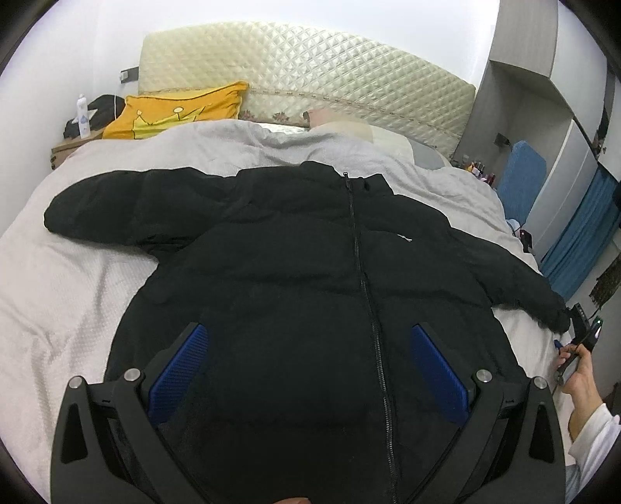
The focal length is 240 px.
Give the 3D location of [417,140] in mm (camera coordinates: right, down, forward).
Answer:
(551, -578, 1009)

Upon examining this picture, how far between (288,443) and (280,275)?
7.82 inches

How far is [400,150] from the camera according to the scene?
2.532ft

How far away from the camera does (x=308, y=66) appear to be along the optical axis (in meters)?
0.789

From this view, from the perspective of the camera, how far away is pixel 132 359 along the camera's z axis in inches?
6.97

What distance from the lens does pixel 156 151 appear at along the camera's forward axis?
0.485 metres

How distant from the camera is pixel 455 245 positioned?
0.423m

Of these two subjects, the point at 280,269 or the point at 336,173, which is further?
the point at 336,173

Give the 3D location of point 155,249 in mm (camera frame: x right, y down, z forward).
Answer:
(-223, -8, 300)

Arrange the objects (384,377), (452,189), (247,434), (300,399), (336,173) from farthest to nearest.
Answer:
(452,189) → (336,173) → (384,377) → (300,399) → (247,434)

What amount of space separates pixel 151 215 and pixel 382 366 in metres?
0.370

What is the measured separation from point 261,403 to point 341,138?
68.9 cm

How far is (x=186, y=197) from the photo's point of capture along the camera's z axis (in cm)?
33.5

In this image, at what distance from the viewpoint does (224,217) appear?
35.6cm

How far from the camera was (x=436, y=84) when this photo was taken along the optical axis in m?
0.794

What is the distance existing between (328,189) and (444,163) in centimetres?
66.6

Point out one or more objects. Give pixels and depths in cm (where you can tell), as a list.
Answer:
- quilted headboard (311, 74): 81.4 cm
- yellow pillow (175, 113): 71.6 cm
- black puffer jacket (311, 271): 31.2 cm
- bottle (84, 116)

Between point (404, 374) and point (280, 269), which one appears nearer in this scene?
point (404, 374)
